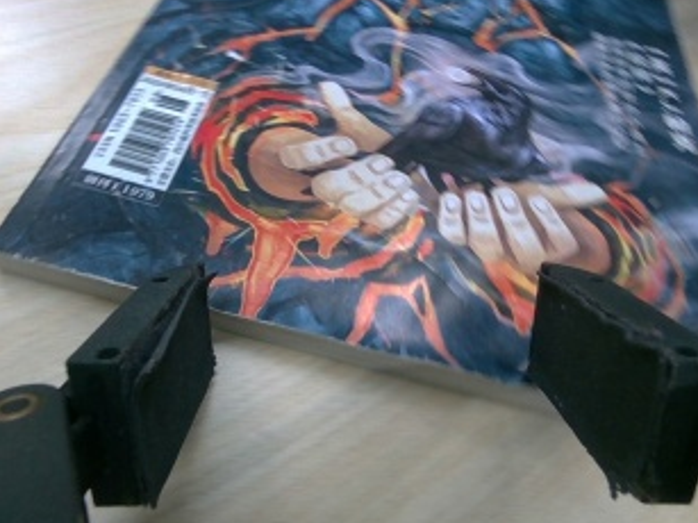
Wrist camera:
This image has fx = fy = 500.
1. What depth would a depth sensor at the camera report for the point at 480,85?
Close to 16.0 cm.
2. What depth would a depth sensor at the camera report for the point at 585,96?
Close to 16.9 cm.
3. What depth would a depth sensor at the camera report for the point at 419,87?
Close to 15.4 cm.
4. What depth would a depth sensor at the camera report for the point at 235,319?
Close to 10.8 cm.
